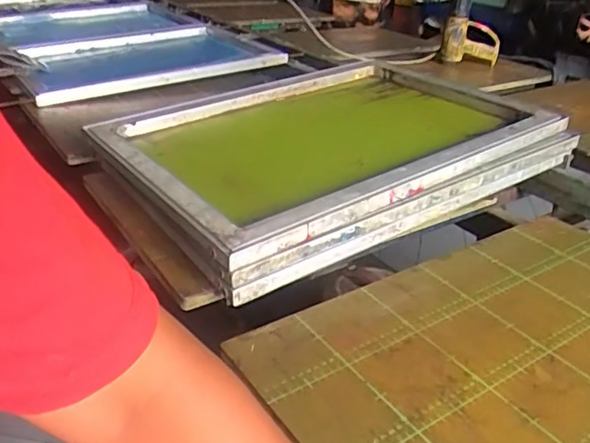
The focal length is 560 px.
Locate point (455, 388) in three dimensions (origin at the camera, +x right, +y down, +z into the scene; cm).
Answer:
(15.8, 16.5, 55.2)

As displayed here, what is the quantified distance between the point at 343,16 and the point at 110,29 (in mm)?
1274

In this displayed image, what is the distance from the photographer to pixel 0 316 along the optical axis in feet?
0.72

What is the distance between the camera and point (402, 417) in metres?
0.52

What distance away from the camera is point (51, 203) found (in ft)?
0.81

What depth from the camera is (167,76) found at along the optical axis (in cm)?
129.3

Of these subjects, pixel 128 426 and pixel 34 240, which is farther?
pixel 128 426

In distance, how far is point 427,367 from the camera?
0.57m

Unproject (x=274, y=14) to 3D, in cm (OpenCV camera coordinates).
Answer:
(-8.6, -85.1, 229.2)

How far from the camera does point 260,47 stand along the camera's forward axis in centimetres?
152.7

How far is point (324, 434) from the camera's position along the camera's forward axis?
1.623 feet

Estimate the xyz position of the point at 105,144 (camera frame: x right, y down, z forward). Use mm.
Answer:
(-289, -117, 851)

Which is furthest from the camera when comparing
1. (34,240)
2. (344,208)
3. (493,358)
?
(344,208)

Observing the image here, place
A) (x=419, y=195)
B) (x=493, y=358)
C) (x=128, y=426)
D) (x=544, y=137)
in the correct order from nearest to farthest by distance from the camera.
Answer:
(x=128, y=426)
(x=493, y=358)
(x=419, y=195)
(x=544, y=137)

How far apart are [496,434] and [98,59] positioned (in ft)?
4.73

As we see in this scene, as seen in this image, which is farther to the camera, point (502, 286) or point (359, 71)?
point (359, 71)

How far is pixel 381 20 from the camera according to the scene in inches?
103.84

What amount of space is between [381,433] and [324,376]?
0.09 meters

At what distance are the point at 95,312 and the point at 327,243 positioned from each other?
1.501 ft

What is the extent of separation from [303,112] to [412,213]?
36.8 centimetres

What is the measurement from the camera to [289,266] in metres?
0.67

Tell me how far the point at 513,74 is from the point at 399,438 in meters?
1.51

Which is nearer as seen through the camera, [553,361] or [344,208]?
[553,361]
